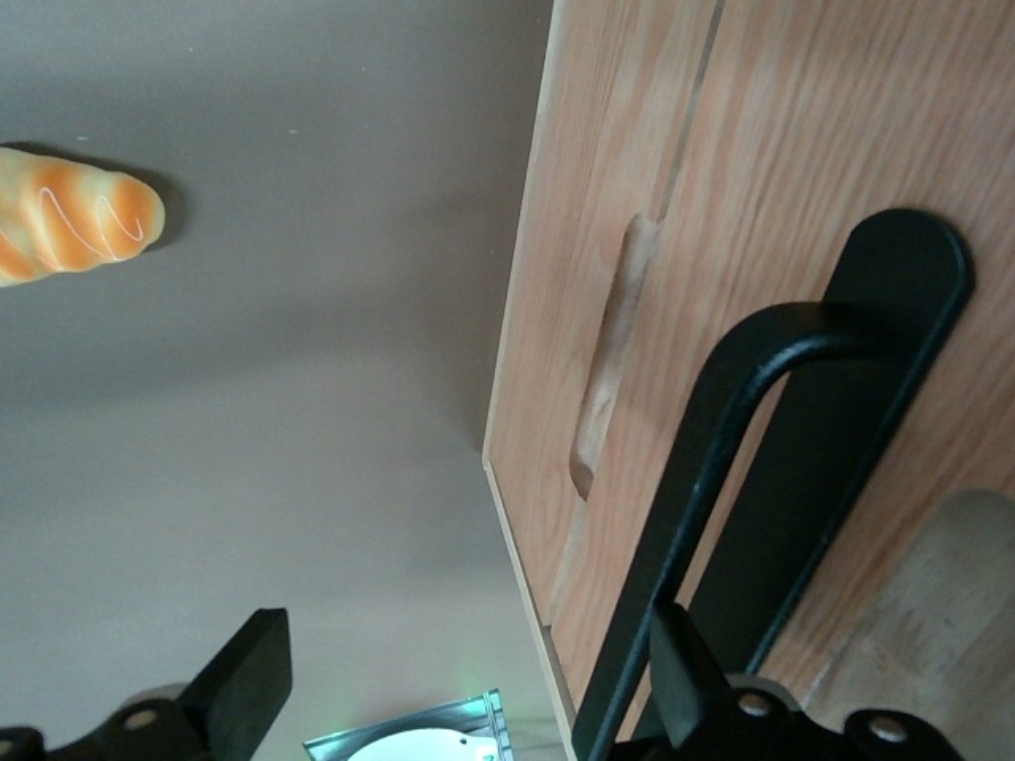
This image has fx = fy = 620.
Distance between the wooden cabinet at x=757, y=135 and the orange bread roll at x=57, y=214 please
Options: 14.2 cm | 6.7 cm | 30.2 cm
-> 30.2 cm
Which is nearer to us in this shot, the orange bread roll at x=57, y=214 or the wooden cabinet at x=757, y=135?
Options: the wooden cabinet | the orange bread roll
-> the wooden cabinet
